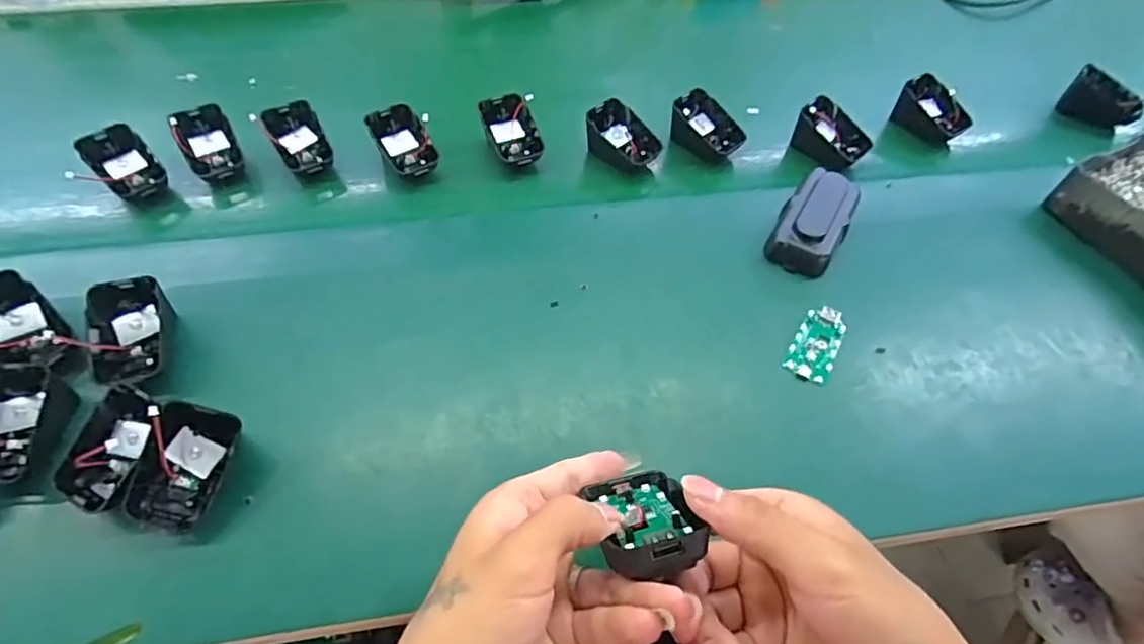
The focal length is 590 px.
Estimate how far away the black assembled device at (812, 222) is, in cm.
48.1
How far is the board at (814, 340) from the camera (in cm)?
43.0
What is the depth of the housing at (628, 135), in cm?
53.9
